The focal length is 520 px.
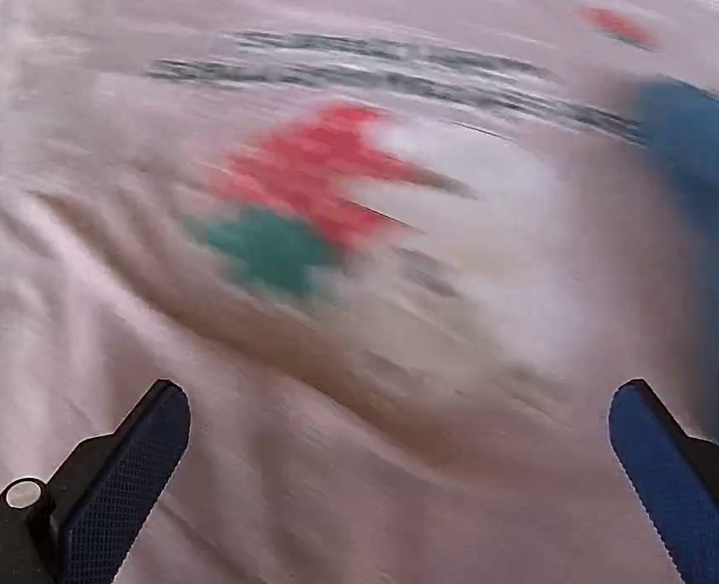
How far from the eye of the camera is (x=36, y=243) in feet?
0.587

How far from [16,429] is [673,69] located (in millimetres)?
429

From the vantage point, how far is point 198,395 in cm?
14.9

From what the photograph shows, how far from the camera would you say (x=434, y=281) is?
18.4 cm

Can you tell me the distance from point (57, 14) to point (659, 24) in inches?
18.93

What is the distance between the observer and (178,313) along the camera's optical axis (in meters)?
0.163

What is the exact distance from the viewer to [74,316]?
0.160 m

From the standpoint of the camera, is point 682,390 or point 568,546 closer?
point 568,546

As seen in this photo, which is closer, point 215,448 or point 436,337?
point 215,448

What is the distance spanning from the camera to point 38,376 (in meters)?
0.149

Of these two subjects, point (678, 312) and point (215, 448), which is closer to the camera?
point (215, 448)

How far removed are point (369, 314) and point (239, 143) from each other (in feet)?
0.352

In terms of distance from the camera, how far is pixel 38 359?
152 millimetres

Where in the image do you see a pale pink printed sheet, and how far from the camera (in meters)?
(77, 215), 0.189 meters

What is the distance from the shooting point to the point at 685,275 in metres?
0.193

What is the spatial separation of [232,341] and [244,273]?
1.11 inches

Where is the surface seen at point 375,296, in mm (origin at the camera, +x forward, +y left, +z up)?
(179, -6, -2)

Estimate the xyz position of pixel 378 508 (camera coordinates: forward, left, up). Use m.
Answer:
(0.140, -0.005, -0.062)
